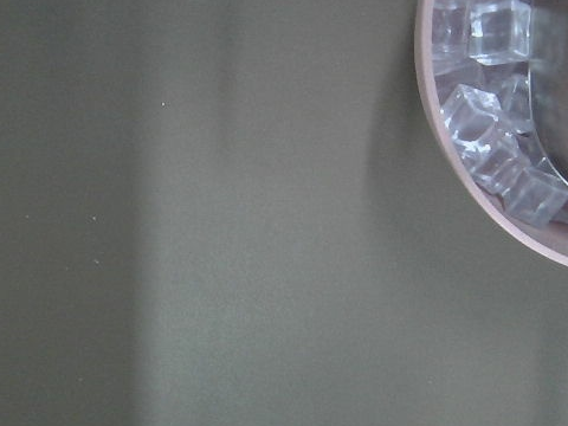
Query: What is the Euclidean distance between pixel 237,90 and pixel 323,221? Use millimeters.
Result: 88 mm
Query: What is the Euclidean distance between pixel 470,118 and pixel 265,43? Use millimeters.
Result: 117 mm
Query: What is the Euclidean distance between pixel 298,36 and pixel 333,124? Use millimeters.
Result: 51 mm
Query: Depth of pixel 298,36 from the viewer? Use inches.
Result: 11.4 in
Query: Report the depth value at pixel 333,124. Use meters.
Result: 0.300 m
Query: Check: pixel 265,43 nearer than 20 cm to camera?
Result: no
